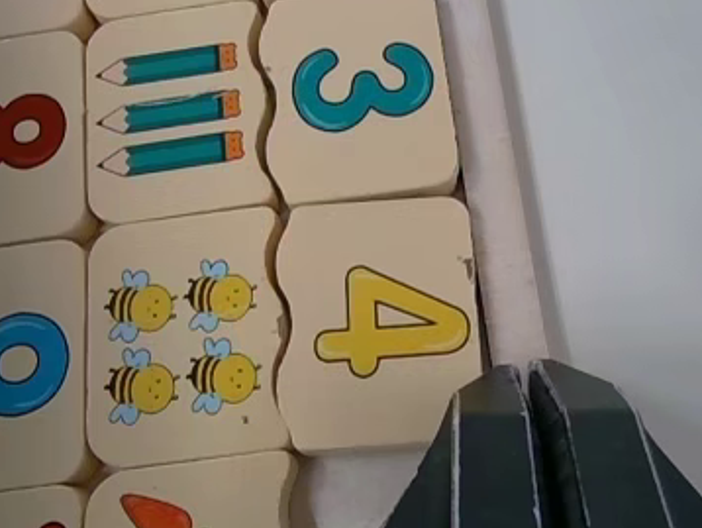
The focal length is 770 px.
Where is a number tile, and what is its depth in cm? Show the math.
Pixel: (377, 275)
Endpoints: (367, 202), (385, 447)
Apparent span = sqrt((385 - 367)^2 + (447 - 202)^2) = 246 px
Real span ≈ 3.6 cm
Distance from the camera = focal length * real span / apparent span = 770 * 3.6 / 246 = 11.3 cm
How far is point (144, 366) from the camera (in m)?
0.108
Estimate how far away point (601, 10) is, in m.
0.128
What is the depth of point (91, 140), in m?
0.118
